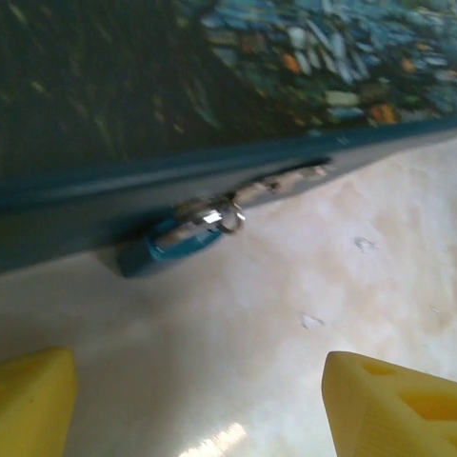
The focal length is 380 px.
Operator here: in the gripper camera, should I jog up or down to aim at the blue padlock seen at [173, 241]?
Shift up.
